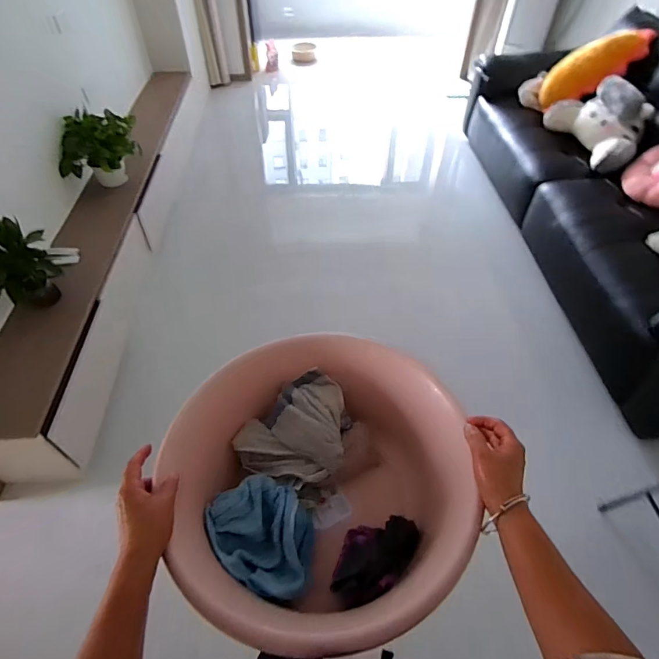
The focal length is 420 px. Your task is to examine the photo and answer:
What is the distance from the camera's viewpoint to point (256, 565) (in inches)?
22.72

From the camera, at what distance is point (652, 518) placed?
1.301m

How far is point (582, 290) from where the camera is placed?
71.61 inches

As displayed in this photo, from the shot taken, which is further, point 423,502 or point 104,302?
point 104,302

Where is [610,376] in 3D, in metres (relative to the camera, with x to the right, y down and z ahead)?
(1.134, 0.191, 1.693)

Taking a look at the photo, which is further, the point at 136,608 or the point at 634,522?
the point at 634,522

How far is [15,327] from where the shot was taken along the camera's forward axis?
5.221 ft

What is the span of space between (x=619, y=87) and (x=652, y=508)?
6.306 ft

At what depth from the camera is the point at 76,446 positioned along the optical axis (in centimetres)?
150.2

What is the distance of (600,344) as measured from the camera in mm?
1748

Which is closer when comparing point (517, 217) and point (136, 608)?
point (136, 608)

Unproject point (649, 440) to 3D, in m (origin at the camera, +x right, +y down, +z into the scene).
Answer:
(1.140, 0.394, 1.491)

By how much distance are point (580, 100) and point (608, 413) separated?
69.09 inches

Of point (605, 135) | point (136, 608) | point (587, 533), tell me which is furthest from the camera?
point (605, 135)

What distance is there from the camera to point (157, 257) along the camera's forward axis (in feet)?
7.404

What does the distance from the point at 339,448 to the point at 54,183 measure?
6.518 ft

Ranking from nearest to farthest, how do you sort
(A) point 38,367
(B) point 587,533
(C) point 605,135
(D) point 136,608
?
(D) point 136,608, (B) point 587,533, (A) point 38,367, (C) point 605,135

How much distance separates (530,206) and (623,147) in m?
0.472

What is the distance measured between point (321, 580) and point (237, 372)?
0.329 m

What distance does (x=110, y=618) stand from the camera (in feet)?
1.393

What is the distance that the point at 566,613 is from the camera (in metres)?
0.419

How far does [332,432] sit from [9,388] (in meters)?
1.523

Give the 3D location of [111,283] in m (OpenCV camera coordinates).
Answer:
(-0.953, -0.199, 1.831)
